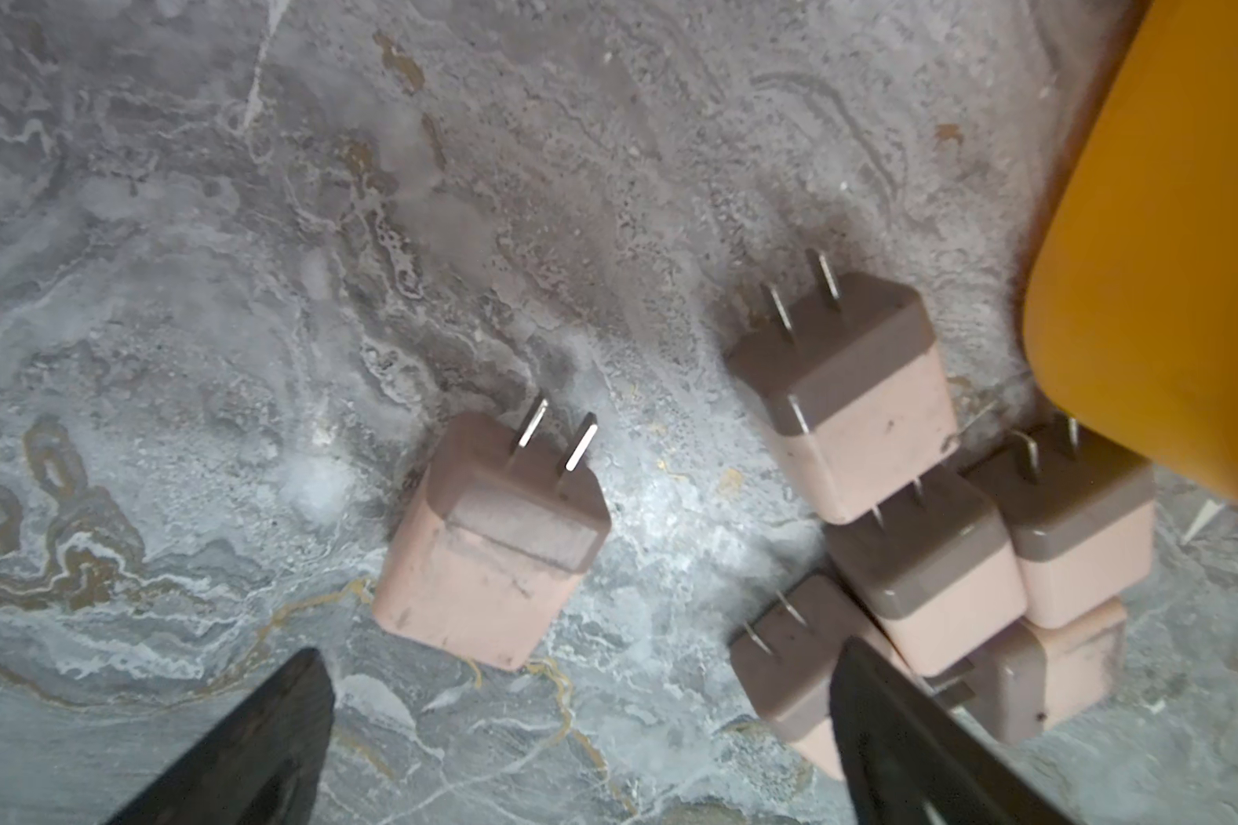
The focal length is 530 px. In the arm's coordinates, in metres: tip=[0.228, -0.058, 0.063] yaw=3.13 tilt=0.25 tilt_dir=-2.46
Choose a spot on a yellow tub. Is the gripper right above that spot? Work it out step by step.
Yellow tub: pixel (1186, 290)
Going straight down, the gripper lands at: (558, 572)
Error right in the image ≈ 0.129 m
Error up in the image ≈ 0.058 m
Image right, in the arm's axes = (cos(yaw), sin(yaw)) = (cos(3.13), sin(3.13)) = (-1.000, 0.012)
Image up, in the arm's axes = (-sin(yaw), cos(yaw)) = (-0.012, -1.000)
Move = error right · image right + error up · image up = 0.129 · (-1.000, 0.012) + 0.058 · (-0.012, -1.000) = (-0.130, -0.056) m
Target = tip + move = (0.228, -0.058) + (-0.130, -0.056) = (0.098, -0.114) m
Length of the move = √((-0.130)² + (-0.056)²) = 0.142 m
Lined up (within 0.02 m)? 0.142 ≥ 0.02, so no
